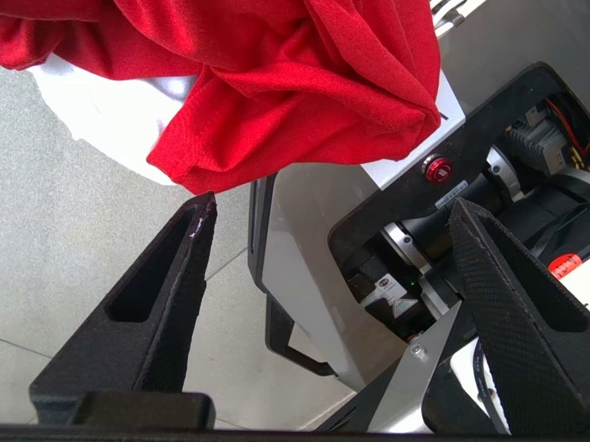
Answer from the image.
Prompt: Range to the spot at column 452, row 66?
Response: 31.7 centimeters.

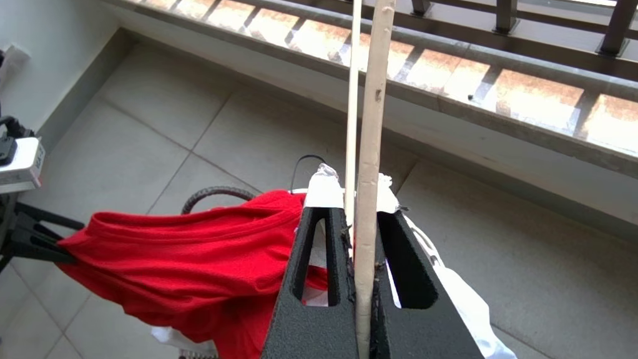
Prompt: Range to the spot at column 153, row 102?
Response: 130.1 centimeters.

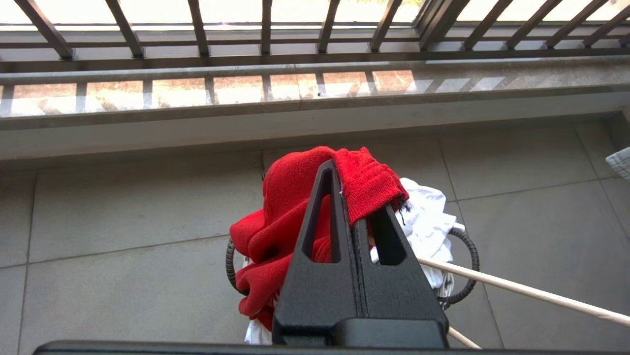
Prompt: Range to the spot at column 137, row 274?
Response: 80.3 centimeters.

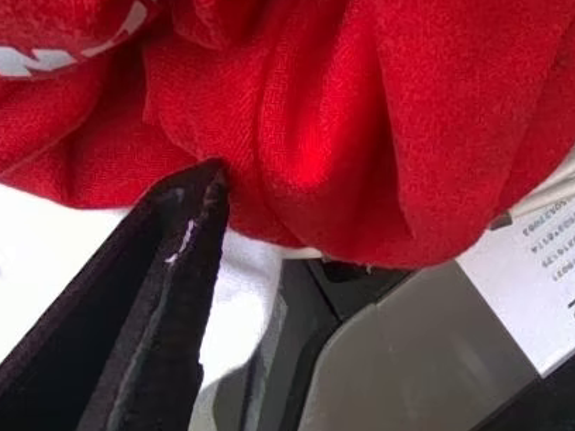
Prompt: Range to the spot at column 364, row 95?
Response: 10.8 centimeters.

